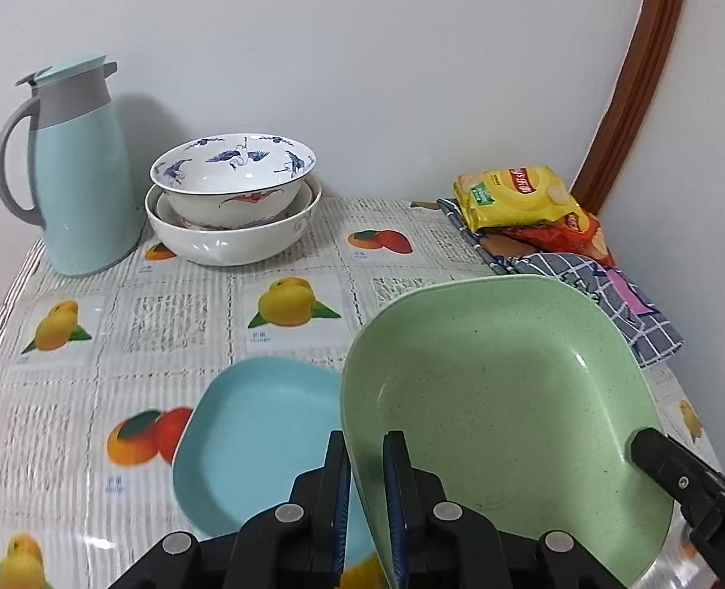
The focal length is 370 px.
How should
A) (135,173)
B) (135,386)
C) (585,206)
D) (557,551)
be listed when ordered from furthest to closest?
(585,206)
(135,173)
(135,386)
(557,551)

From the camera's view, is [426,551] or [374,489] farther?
[374,489]

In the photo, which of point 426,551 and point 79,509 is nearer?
point 426,551

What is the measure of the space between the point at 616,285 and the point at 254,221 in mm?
499

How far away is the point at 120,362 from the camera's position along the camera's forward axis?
0.260 m

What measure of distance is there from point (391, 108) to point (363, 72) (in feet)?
0.227

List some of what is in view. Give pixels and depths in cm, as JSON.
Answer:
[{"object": "green plate", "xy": [496, 406], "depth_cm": 14.4}, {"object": "blue plate", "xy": [259, 442], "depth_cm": 23.1}]

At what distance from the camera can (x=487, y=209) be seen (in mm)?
482

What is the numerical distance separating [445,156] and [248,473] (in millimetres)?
530

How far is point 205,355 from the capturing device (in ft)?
0.932

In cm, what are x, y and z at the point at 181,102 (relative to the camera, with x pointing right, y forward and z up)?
(-22.6, 37.9, 25.5)

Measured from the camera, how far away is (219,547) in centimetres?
6.2

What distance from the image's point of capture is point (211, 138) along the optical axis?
40.5 cm

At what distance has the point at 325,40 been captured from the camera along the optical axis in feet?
1.273

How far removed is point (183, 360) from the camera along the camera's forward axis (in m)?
0.276

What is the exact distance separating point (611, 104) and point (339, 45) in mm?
546

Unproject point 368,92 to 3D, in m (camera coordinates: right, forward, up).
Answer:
(0.008, 0.455, 0.285)

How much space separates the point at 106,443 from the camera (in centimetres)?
20.7
